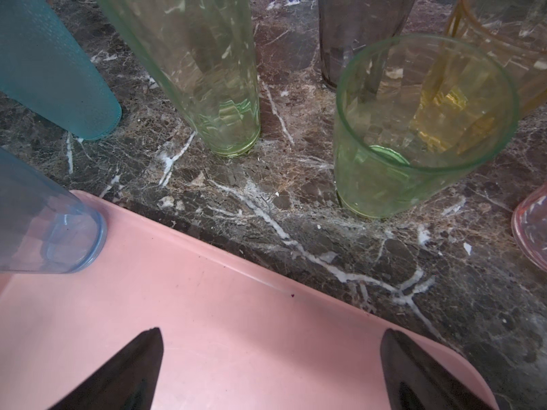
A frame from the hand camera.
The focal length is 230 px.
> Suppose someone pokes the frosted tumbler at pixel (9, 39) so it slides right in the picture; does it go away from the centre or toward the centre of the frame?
Toward the centre
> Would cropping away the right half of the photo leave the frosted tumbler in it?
Yes
